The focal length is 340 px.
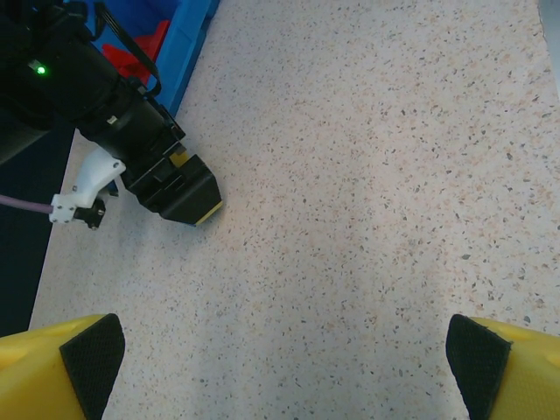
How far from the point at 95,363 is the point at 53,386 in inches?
0.56

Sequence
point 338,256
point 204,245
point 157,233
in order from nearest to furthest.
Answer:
point 338,256 → point 204,245 → point 157,233

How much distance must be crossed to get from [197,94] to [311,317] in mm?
323

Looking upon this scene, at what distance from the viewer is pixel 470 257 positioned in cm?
22.4

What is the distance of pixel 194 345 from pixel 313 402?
13.8 cm

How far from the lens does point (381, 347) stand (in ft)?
0.788

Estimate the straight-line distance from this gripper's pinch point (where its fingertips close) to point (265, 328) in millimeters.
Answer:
217

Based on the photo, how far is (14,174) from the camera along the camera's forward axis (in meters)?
0.564

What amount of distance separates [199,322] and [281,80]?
0.875 ft

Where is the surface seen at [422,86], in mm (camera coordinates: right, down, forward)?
(115, -100, 273)

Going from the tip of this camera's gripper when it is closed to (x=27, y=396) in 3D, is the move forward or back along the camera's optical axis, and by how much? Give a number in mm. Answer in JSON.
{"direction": "back", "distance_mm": 32}

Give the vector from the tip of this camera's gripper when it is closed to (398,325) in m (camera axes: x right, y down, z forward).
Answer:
(0.082, 0.047, 0.145)

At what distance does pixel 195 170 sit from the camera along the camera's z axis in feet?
1.011

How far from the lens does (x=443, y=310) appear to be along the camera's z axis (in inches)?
8.84

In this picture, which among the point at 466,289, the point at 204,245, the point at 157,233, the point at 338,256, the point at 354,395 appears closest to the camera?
the point at 466,289

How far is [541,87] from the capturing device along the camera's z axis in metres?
0.225

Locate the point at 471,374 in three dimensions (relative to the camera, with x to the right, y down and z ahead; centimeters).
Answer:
(4.7, 4.0, 8.2)

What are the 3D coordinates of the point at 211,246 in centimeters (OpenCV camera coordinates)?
(-7.3, 3.9, 36.1)

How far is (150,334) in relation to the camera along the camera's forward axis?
0.379m

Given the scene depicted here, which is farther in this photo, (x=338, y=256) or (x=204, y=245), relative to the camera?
(x=204, y=245)

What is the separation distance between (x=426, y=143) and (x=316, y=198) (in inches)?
3.93

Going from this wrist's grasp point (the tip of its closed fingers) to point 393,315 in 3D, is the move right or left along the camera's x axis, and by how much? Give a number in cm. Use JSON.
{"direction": "right", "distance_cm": 7.9}

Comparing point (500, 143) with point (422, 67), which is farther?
point (422, 67)

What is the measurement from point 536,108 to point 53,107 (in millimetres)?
347

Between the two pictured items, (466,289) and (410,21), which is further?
(410,21)

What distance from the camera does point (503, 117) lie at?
0.234 metres

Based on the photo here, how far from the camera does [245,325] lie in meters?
0.311
